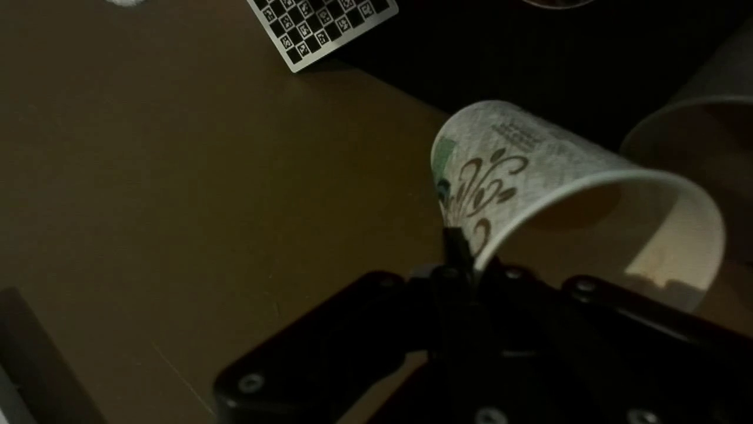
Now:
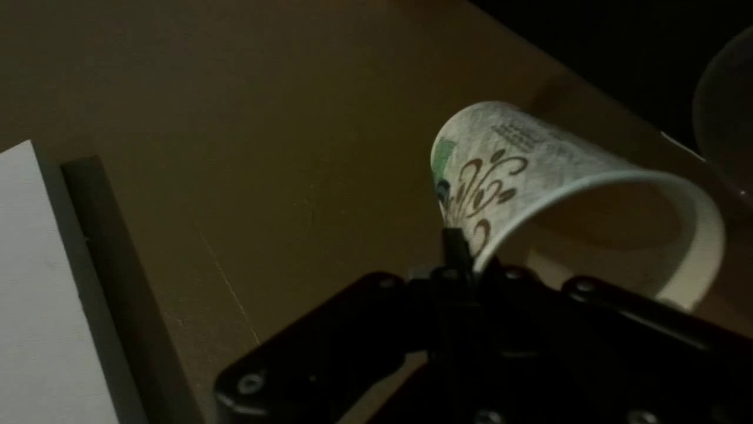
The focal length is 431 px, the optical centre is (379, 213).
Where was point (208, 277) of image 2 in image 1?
[178, 399]
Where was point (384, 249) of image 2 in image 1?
hidden
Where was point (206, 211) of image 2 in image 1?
[160, 326]
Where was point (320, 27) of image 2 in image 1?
[243, 119]
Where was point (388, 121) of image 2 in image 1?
[332, 201]
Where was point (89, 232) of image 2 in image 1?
[20, 380]
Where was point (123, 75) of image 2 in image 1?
[32, 194]
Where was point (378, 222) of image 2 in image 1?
hidden
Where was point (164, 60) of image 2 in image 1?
[79, 172]
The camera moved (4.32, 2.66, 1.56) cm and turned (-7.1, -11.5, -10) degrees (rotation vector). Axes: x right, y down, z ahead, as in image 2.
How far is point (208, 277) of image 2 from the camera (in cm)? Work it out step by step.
In image 1: (178, 399)
Lens distortion: small
Corrected for the turn = (178, 399) rotated by (7.1, 11.5, 10) degrees = (260, 302)
Parallax in x = 260 − 208 = 52 px
Pixels from centre = 260 − 379 = -119 px
Depth = (focal length × move right − pixels from centre × move ahead) ÷ parallax = (431 × 4.32 − (-119) × 1.56) ÷ 52 = (1861.92 − (-185.64)) ÷ 52 = 2047.56 ÷ 52 = 39.4 cm
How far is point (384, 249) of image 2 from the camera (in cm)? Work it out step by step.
In image 1: hidden, so can't triangulate
Estimated depth ≈ 39.7 cm
